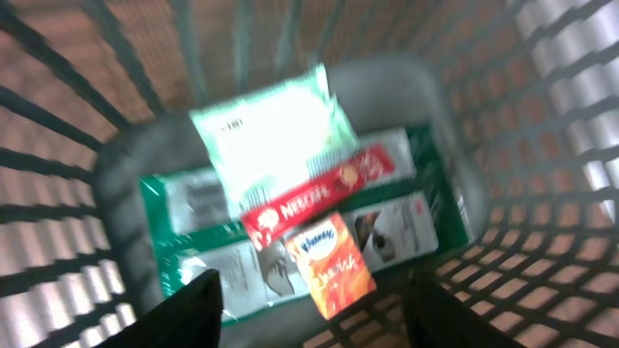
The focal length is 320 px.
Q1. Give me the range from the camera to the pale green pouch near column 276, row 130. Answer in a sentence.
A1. That's 28.2 centimetres.

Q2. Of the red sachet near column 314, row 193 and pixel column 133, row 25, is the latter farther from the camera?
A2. No.

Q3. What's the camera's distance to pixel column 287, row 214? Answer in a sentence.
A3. I'd say 28.3 centimetres.

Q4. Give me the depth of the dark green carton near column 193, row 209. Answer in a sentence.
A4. It's 27.0 centimetres away.

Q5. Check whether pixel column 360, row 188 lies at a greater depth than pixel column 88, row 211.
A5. Yes.

